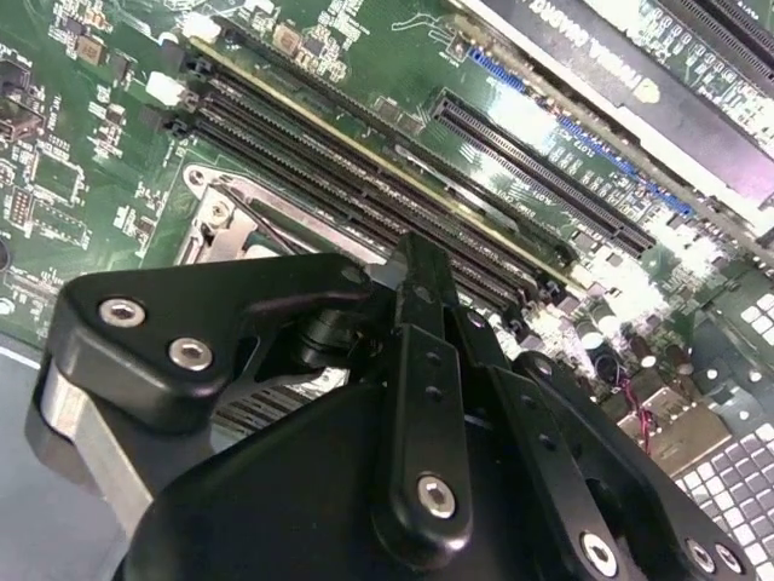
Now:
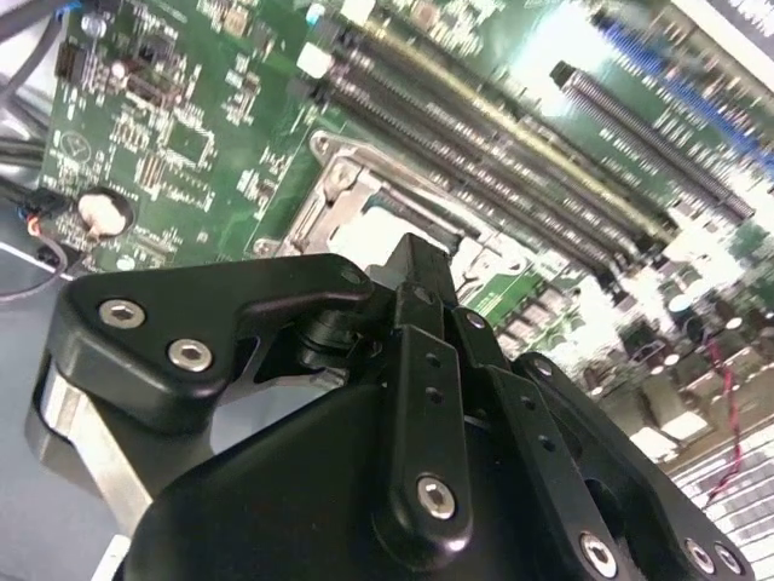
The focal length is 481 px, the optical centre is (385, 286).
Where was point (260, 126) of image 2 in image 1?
[131, 159]
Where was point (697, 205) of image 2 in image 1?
[597, 236]
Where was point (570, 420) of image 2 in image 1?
on the gripper
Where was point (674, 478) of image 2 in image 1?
hidden
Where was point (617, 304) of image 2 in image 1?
[520, 343]
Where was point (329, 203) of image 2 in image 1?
[208, 241]
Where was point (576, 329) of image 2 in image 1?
hidden
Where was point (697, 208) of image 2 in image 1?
[598, 240]
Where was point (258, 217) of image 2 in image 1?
[140, 255]
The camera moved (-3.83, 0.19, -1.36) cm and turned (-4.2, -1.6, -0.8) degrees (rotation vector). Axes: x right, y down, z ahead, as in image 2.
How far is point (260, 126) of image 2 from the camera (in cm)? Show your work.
In image 1: (131, 159)
Lens distortion: small
Corrected for the turn = (131, 159) rotated by (4.2, 1.6, 0.8) degrees = (145, 119)
Disparity in x = 145 − 260 = -115 px
Pixels from centre = 145 − 385 = -240 px
Depth = (focal length × move right − pixels from centre × move ahead) / disparity = (481 × (-3.83) − (-240) × (-1.36)) / (-115) = (-1842.23 − 326.4) / (-115) = -2168.63 / (-115) = 18.9 cm
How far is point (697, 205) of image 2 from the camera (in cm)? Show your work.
In image 1: (597, 236)
Lens distortion: small
Corrected for the turn = (597, 236) rotated by (4.2, 1.6, 0.8) degrees = (616, 202)
Disparity in x = 616 − 697 = -81 px
Pixels from centre = 616 − 385 = 231 px
Depth = (focal length × move right − pixels from centre × move ahead) / disparity = (481 × (-3.83) − 231 × (-1.36)) / (-81) = (-1842.23 − (-314.16)) / (-81) = -1528.07 / (-81) = 18.9 cm
